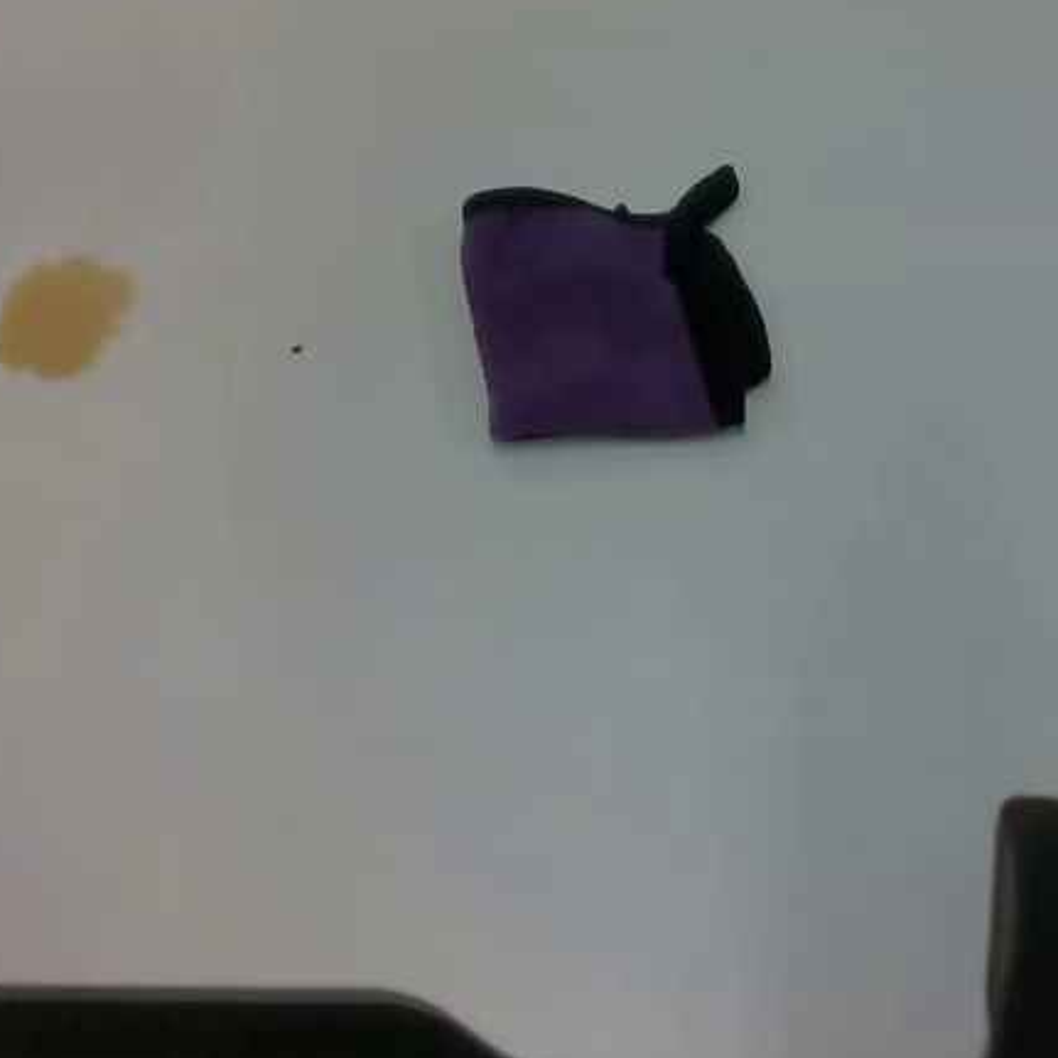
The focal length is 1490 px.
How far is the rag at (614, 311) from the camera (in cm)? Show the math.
True size ~ 10.9 cm
Opposite edges: (472, 326), (752, 297)
Size in the image = sqrt((752 - 472)**2 + (326 - 297)**2) = 281 px
Depth = focal length * true size / size in the image = 1490 * 10.9 / 281 = 57.8 cm
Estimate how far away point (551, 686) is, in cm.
50.7
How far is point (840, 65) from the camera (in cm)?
66.1
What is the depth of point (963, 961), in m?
0.46
